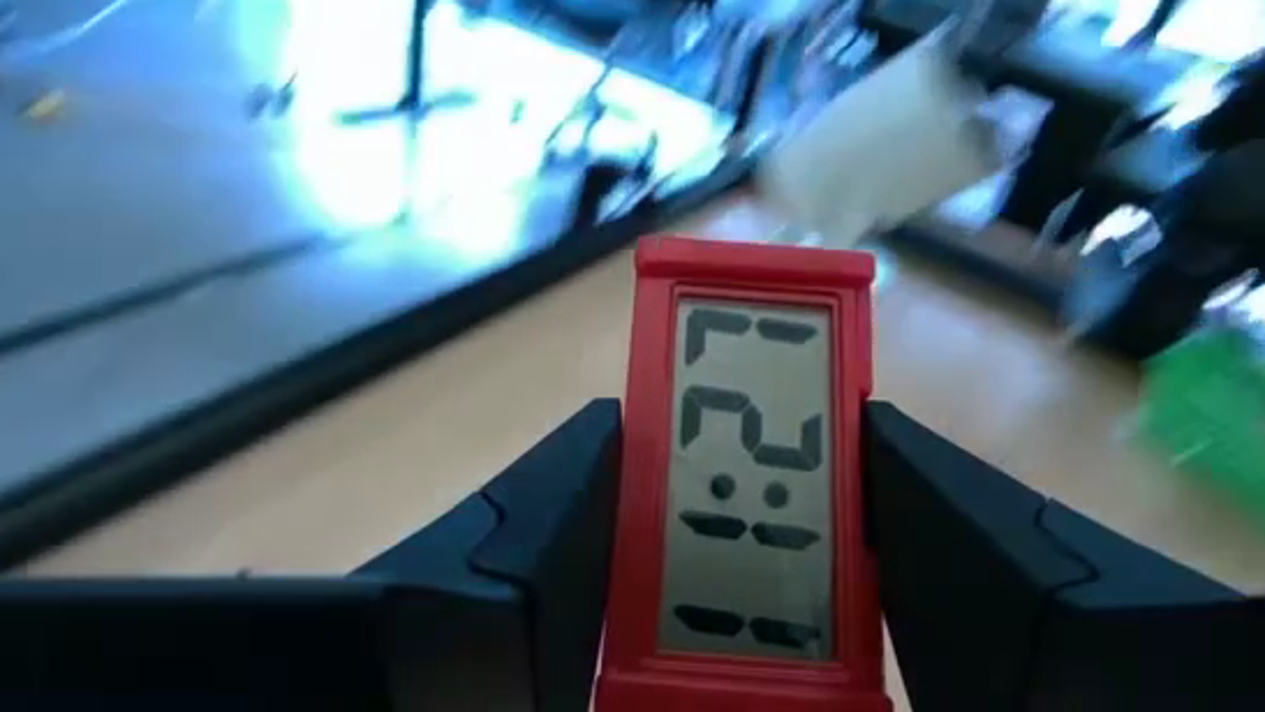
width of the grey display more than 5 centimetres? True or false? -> False
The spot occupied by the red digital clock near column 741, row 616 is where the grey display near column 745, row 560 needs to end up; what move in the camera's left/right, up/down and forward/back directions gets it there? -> Left by 0.1 centimetres, down by 0.6 centimetres, back by 0.2 centimetres
